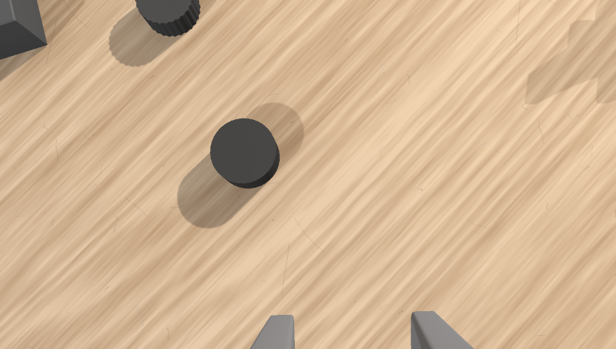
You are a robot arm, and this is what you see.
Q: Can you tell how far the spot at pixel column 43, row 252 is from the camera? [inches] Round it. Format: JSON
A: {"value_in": 13}
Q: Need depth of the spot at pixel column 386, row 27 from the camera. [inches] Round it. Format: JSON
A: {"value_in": 14}
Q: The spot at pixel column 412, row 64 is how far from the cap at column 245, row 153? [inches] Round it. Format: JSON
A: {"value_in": 5}
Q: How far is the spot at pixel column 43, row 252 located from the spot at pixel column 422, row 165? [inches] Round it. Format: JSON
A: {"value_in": 9}
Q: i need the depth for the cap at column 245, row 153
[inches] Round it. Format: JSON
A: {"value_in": 13}
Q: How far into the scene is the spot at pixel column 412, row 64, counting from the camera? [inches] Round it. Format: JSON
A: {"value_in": 14}
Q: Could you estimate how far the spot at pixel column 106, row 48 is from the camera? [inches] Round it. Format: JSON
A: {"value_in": 14}
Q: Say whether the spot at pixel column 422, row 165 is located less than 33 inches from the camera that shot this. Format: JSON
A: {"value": true}
